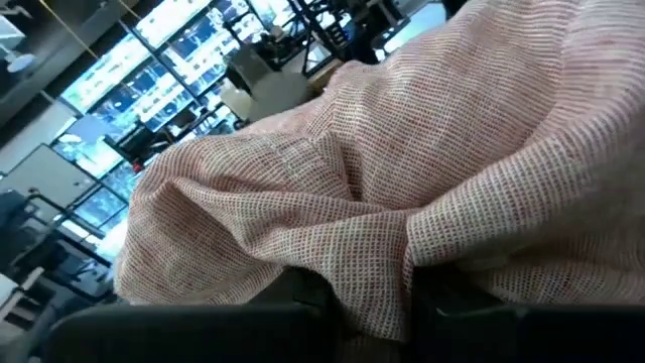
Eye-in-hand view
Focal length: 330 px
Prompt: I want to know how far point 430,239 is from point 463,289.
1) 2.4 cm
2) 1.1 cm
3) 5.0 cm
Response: 2

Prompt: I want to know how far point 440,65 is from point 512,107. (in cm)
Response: 2.2 cm

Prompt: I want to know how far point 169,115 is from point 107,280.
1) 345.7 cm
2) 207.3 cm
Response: 2

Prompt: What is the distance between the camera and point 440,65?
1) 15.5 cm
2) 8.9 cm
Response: 2

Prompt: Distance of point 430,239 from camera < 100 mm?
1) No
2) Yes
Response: 2

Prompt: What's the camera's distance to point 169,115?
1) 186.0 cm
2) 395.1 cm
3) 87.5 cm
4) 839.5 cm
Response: 2

